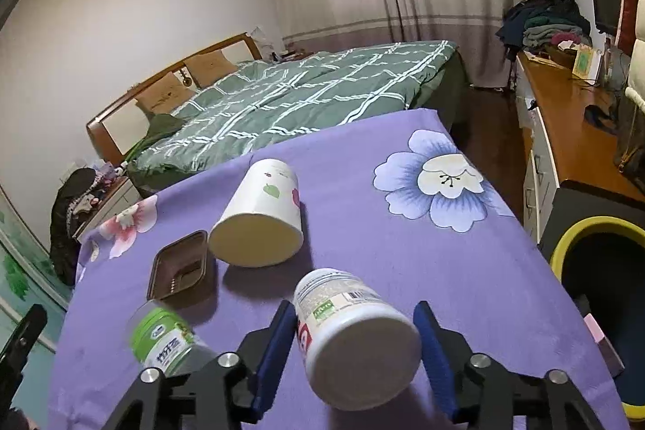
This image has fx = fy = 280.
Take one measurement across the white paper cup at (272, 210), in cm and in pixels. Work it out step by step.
Real size: about 9.3 cm
Opposite edges: (238, 266), (295, 175)
Size in pixels = sqrt((295 - 238)^2 + (266 - 175)^2) = 107 px
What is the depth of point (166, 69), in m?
1.66
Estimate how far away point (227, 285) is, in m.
0.22
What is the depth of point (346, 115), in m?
0.80
